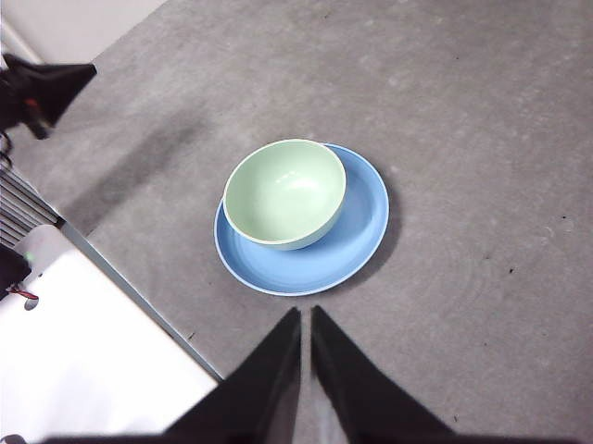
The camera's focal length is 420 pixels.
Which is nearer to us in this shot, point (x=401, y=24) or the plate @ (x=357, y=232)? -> the plate @ (x=357, y=232)
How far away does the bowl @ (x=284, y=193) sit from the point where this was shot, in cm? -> That's 49.3 centimeters.
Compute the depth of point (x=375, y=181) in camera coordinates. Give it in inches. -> Its depth is about 18.4 inches.
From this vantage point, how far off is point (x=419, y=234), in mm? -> Depth: 443 millimeters.
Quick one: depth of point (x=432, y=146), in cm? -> The depth is 49.7 centimeters.
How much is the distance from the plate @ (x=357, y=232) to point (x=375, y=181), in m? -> Close to 0.062 meters.
